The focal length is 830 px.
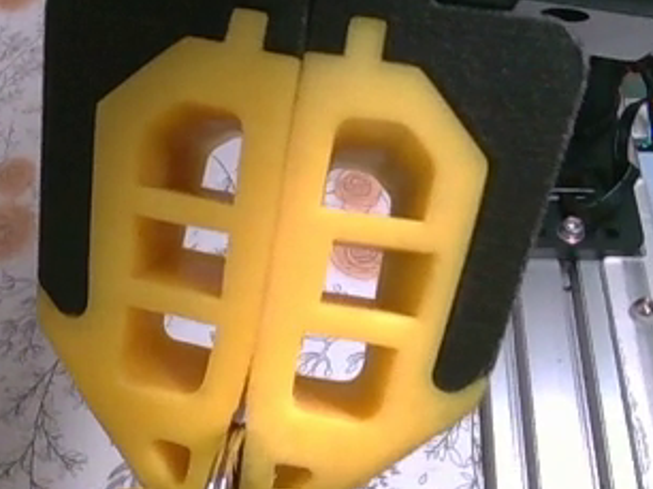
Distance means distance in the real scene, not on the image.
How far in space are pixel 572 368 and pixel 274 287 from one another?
1.129 ft

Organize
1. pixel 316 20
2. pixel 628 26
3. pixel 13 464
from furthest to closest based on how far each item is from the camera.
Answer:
pixel 13 464 → pixel 628 26 → pixel 316 20

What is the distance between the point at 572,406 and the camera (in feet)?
1.30

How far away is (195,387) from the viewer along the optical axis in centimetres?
9.7

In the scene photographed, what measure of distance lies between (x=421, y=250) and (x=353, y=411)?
0.02 meters

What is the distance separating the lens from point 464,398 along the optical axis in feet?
0.32

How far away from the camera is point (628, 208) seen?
451 millimetres

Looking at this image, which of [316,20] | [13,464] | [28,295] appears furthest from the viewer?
[28,295]

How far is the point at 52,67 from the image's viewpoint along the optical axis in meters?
0.08

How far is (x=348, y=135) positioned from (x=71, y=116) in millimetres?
29

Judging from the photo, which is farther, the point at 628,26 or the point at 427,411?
the point at 628,26

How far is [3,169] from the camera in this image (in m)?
0.48

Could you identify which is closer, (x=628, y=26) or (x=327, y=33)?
(x=327, y=33)

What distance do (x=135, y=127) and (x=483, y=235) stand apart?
0.124 feet

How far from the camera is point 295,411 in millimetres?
95

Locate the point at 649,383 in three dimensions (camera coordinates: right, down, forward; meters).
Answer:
(0.145, 0.063, 0.405)

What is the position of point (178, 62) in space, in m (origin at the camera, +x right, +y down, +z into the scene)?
(-0.015, -0.019, 0.083)

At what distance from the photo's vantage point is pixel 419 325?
3.64 inches

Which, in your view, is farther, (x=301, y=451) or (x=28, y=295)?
(x=28, y=295)

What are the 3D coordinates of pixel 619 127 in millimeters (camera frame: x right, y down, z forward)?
(156, -64, 474)

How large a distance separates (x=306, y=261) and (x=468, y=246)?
17mm

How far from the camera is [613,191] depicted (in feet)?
1.48

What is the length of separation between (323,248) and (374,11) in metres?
0.03
